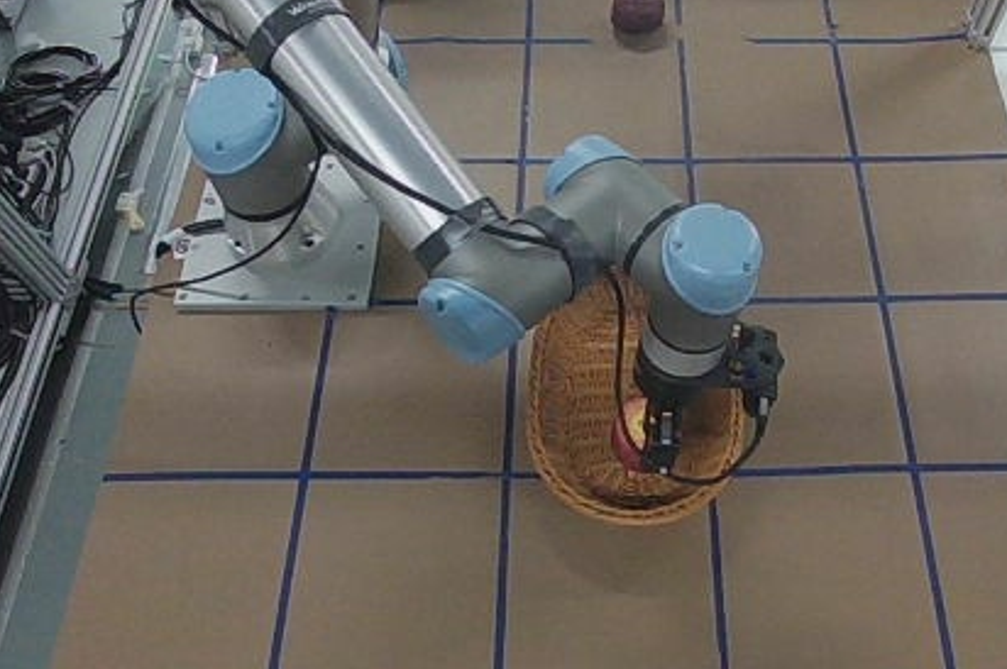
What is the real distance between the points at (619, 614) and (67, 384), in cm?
162.7
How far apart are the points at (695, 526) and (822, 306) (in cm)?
34.5
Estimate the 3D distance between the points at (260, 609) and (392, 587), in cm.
14.3
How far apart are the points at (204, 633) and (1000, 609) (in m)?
0.863
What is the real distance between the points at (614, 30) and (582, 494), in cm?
79.6
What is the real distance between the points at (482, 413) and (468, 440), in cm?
3.8
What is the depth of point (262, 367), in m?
1.134
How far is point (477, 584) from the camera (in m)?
0.999
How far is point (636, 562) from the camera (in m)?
1.008
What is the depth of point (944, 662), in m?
0.952
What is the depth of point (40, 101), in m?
2.214
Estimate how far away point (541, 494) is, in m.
1.049
